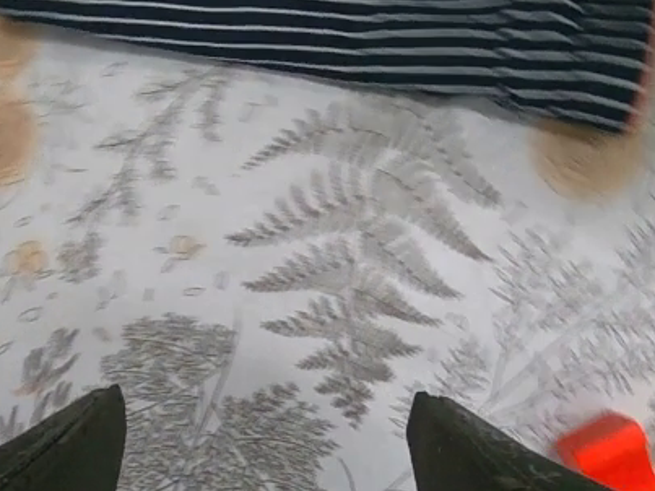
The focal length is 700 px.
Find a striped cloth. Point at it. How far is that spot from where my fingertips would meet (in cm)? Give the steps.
Where the fingertips would meet: at (264, 414), depth ~ 14.9 cm
Striped cloth: at (493, 13), depth ~ 25.8 cm
Ahead = object depth - fingertip depth = 25.8 - 14.9 = 10.9 cm
Right of the fingertips ~ 8.3 cm
Down from the fingertips ~ -13.4 cm
Total distance = sqrt(ahead**2 + right**2 + down**2) = sqrt(10.9**2 + 8.3**2 + (-13.4)**2) = 19.2 cm
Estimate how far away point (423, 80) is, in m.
0.266
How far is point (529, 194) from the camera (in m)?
0.265
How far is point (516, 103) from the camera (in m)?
0.263
